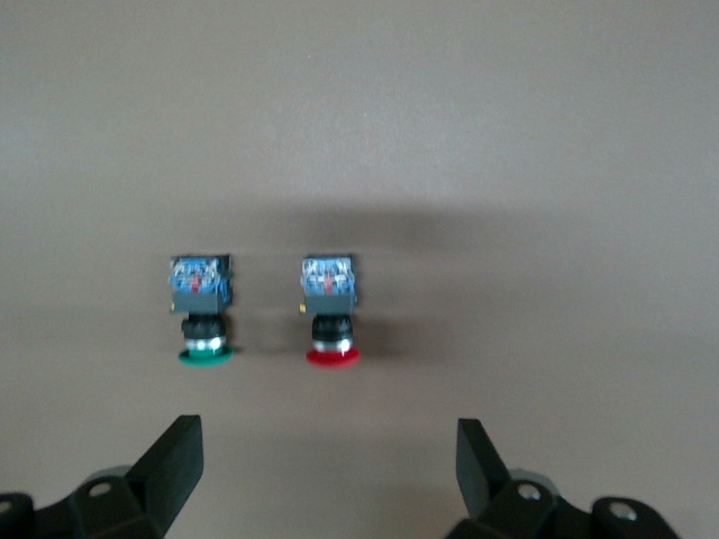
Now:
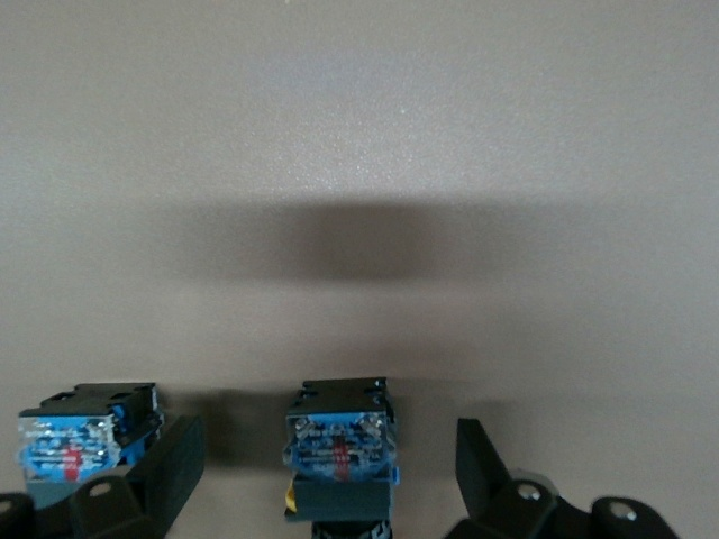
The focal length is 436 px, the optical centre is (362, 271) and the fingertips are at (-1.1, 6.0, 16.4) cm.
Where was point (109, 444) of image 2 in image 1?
[214, 275]
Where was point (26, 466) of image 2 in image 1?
[172, 285]
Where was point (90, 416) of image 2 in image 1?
[206, 260]
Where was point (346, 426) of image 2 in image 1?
[331, 265]
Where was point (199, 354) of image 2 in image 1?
[256, 238]
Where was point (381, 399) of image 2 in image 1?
[348, 255]
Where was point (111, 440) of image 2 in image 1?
[215, 273]
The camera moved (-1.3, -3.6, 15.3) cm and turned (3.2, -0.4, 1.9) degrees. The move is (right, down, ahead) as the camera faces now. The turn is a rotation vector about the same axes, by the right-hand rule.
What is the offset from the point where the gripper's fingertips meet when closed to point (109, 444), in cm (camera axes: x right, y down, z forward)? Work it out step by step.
Same point in image 1: (214, 275)
Lens distortion: small
Without the rotation = (214, 275) rotated by (-3.2, 0.4, -1.9) degrees = (218, 304)
Shift in y = 304 - 444 = -140 px
Pixels from centre = 304 - 271 = 33 px
Depth = (focal length * move down - pixels from centre * move ahead) / shift = (436 * (-3.6) - 33 * 15.3) / (-140) = (-1569.6 - 504.9) / (-140) = -2074.5 / (-140) = 14.8 cm
Right of the camera = (x - centre x) * depth / focal length = (109 - 362) * 14.8 / 436 = -8.6 cm
Down from the camera = (y - centre y) * depth / focal length = (444 - 271) * 14.8 / 436 = 5.9 cm
From the fingertips = (right, down, depth) - fingertips = (-8.6, 5.9, 14.8) - (-1.1, 6.0, 16.4) = (-7.5, -0.1, -1.6) cm
If I closed now, would that point be between the fingertips? no
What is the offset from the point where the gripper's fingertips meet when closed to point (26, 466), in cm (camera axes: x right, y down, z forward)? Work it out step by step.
Same point in image 1: (172, 285)
Lens distortion: small
Without the rotation = (172, 285) rotated by (-3.2, 0.4, -1.9) degrees = (176, 316)
Shift in x = 176 - 26 = 150 px
Pixels from centre = 176 - 362 = -186 px
Depth = (focal length * move right - pixels from centre * move ahead) / shift = (436 * (-1.3) - (-186) * 15.3) / 150 = (-566.8 - (-2845.8)) / 150 = 2279 / 150 = 15.2 cm
Right of the camera = (x - centre x) * depth / focal length = (26 - 362) * 15.2 / 436 = -11.7 cm
Down from the camera = (y - centre y) * depth / focal length = (466 - 271) * 15.2 / 436 = 6.8 cm
From the fingertips = (right, down, depth) - fingertips = (-11.7, 6.8, 15.2) - (-1.1, 6.0, 16.4) = (-10.6, 0.8, -1.2) cm
If I closed now, would that point be between the fingertips? no
